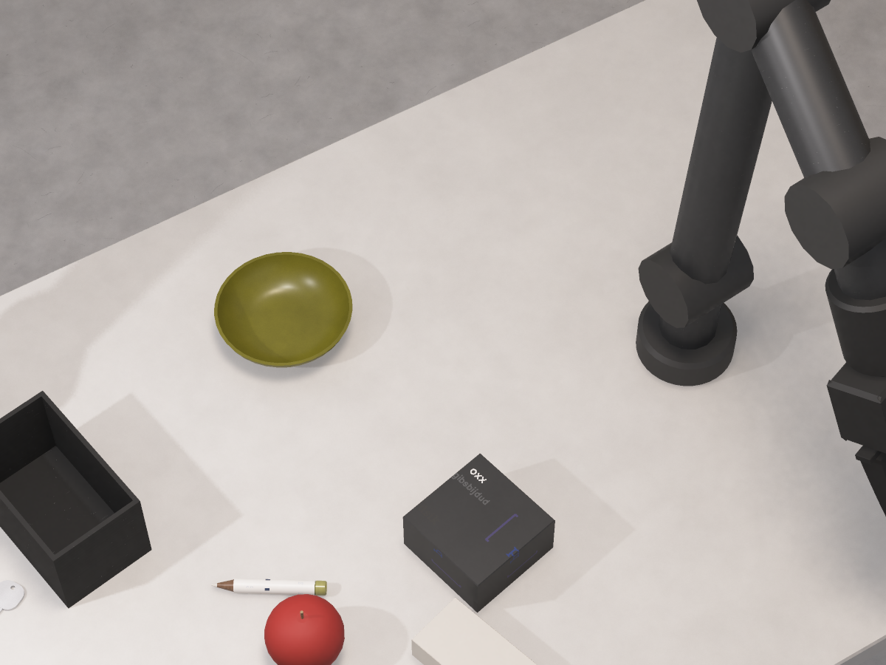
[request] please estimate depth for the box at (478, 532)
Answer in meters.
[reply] 1.82
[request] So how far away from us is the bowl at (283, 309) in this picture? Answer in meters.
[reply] 2.01
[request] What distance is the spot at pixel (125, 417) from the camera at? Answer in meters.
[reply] 1.95
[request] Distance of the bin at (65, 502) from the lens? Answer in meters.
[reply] 1.89
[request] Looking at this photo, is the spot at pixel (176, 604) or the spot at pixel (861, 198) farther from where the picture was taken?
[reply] spot at pixel (176, 604)
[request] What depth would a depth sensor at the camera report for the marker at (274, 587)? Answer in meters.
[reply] 1.84
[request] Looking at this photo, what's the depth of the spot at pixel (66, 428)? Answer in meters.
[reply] 1.85
